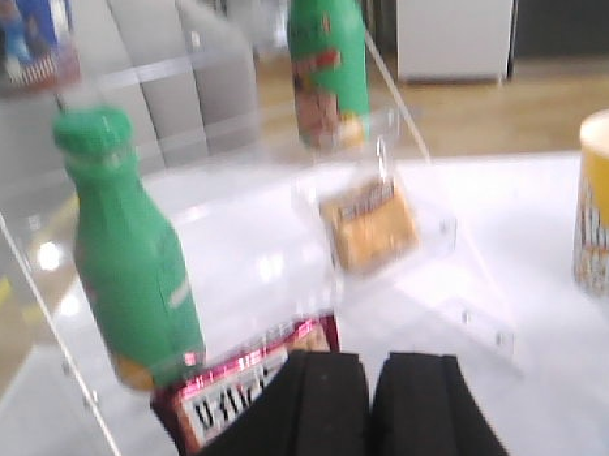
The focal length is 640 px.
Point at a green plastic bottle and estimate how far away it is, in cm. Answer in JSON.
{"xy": [133, 249], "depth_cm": 40.1}
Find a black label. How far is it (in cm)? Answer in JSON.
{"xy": [239, 382], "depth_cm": 44.5}
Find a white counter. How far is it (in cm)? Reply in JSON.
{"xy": [530, 399], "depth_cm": 57.8}
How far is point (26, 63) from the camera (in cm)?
45.7
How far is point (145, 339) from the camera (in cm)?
43.5
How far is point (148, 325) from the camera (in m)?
0.429
